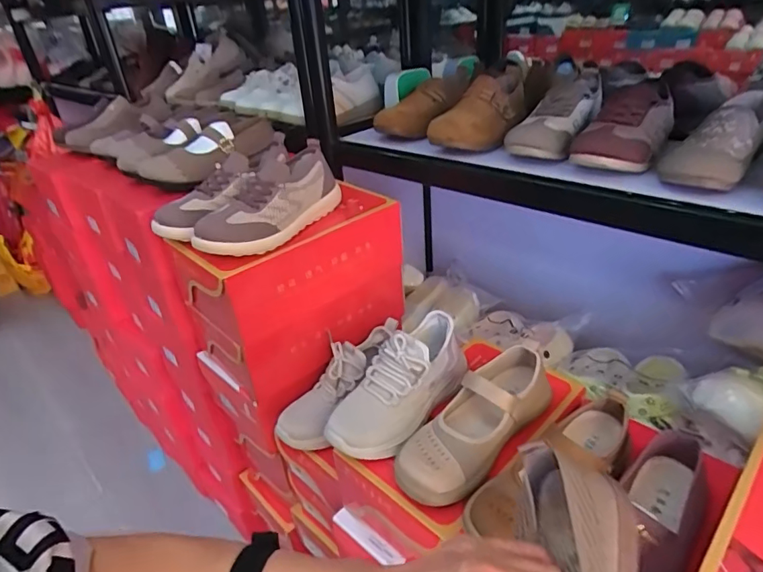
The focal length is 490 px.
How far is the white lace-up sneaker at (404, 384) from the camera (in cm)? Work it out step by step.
Edge pixels: (453, 321), (333, 447)
Physical size parallel to the image plane ≈ 22.6 cm
Size in the image = √((453 − 333)² + (447 − 321)²) = 174 px
Distance = focal length × physical size / size in the image = 490 × 22.6 / 174 = 63.6 cm
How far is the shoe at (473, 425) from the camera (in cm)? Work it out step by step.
Edge pixels: (539, 352), (411, 499)
Physical size parallel to the image plane ≈ 23.6 cm
Size in the image = √((539 − 411)² + (499 − 352)²) = 195 px
Distance = focal length × physical size / size in the image = 490 × 23.6 / 195 = 59.3 cm
